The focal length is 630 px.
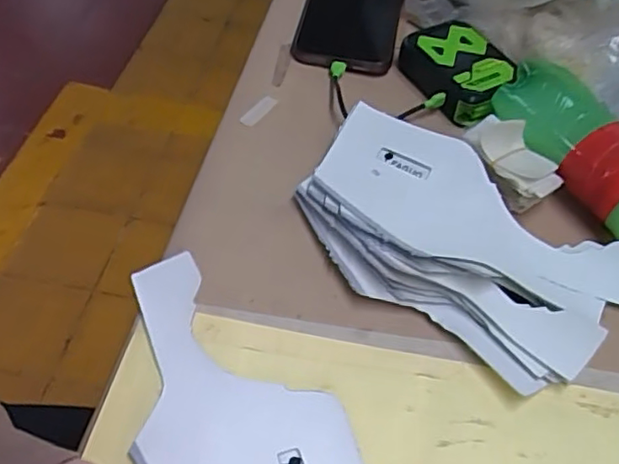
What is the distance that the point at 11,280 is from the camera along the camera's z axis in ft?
4.055

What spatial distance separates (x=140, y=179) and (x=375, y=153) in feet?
3.504

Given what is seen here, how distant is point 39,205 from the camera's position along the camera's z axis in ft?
4.341

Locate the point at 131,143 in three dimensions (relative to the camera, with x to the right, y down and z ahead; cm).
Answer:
(-39.8, -19.7, 143.8)

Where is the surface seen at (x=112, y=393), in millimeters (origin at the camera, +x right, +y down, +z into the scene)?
(-113, 93, 360)

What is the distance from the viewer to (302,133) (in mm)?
455

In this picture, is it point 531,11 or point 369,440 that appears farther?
point 531,11

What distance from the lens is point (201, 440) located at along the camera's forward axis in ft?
0.989

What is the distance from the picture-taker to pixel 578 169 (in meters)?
0.400

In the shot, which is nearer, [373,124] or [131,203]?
[373,124]

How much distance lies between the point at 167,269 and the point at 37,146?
119.8 centimetres

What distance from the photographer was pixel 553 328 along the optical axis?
343 millimetres

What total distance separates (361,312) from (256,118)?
0.177 meters

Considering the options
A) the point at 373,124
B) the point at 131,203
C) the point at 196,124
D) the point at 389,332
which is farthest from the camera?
the point at 196,124

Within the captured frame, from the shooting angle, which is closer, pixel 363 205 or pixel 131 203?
pixel 363 205

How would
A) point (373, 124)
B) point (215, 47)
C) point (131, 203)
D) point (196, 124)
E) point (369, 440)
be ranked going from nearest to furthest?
point (369, 440), point (373, 124), point (131, 203), point (196, 124), point (215, 47)

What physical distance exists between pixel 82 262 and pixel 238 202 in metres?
0.929

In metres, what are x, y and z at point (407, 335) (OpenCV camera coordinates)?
(0.056, 0.059, 0.354)

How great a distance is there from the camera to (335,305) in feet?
1.187

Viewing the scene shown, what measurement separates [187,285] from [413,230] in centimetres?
13.4

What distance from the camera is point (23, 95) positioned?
5.054 ft

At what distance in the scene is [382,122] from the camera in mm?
414

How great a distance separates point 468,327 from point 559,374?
0.179ft
